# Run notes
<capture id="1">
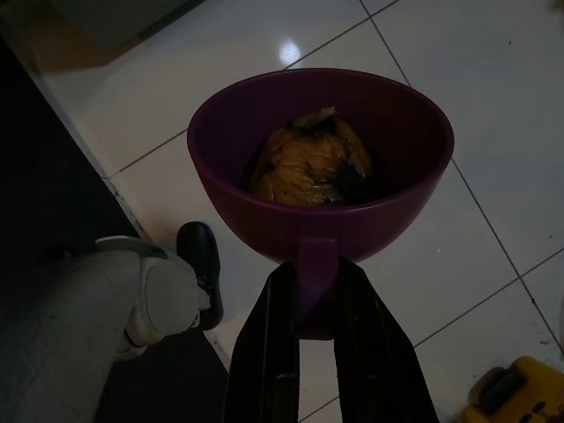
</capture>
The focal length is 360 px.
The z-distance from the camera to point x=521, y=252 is 66 centimetres.
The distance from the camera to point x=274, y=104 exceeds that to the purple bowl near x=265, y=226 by 6 centimetres.
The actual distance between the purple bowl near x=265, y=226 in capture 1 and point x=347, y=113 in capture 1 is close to 8 centimetres.
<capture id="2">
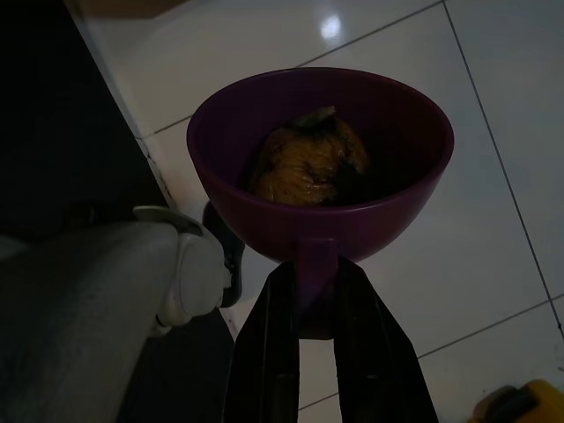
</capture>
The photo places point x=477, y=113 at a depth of 60 centimetres.
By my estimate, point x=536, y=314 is 65 centimetres from the camera.
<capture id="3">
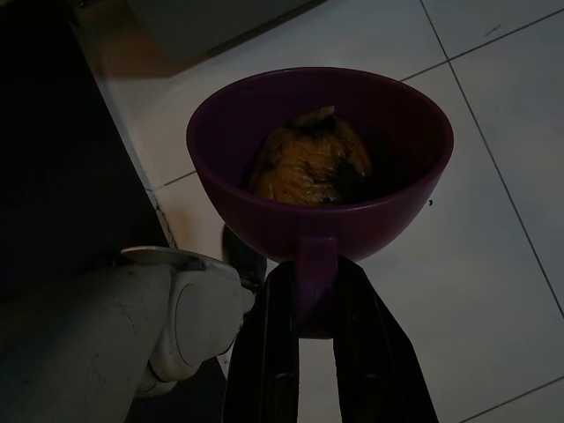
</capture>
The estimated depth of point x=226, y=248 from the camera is 60 centimetres.
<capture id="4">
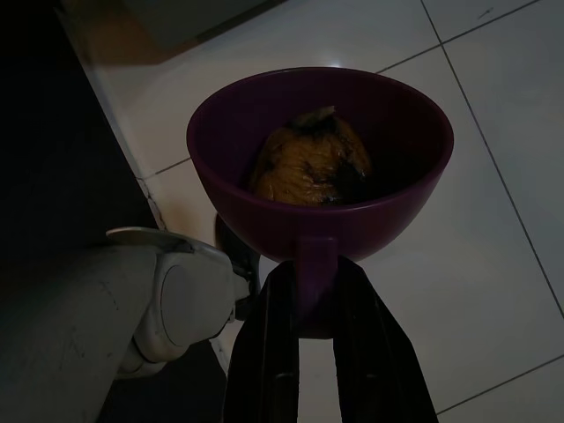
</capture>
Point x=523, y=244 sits 60 centimetres from the camera.
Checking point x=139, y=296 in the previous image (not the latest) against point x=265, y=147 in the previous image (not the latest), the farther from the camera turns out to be point x=139, y=296 in the previous image (not the latest).
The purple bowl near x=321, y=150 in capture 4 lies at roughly 19 centimetres from the camera.
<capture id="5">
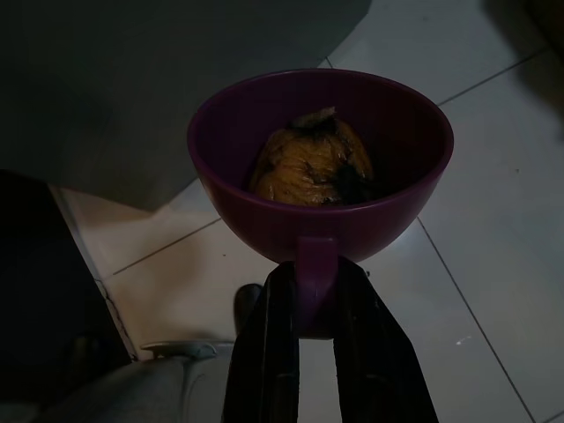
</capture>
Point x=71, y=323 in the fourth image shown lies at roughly 14 centimetres from the camera.
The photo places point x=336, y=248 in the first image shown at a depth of 10 centimetres.
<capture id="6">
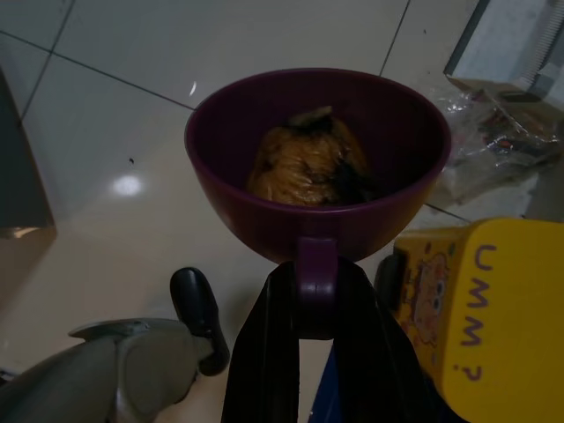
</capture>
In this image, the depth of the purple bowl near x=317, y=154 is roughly 14 centimetres.
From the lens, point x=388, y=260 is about 59 centimetres away.
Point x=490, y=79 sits 56 centimetres from the camera.
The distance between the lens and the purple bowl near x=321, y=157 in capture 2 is 14 centimetres.
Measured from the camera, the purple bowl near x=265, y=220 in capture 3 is 10 centimetres away.
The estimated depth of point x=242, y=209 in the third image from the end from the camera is 11 centimetres.
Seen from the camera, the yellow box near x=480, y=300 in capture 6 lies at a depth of 33 centimetres.
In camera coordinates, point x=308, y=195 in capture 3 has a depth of 17 centimetres.
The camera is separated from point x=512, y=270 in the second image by 65 centimetres.
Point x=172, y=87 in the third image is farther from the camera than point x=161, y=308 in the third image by 36 centimetres.
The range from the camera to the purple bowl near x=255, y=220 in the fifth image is 10 centimetres.
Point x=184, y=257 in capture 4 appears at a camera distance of 27 centimetres.
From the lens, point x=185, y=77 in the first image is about 61 centimetres away.
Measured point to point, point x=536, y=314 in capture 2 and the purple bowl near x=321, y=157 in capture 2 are 73 centimetres apart.
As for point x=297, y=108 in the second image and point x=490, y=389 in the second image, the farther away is point x=490, y=389 in the second image.
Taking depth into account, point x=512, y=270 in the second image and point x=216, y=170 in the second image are 70 centimetres apart.
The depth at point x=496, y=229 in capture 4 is 61 centimetres.
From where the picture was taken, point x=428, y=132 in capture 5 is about 12 centimetres away.
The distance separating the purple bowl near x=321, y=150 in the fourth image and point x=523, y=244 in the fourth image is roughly 59 centimetres.
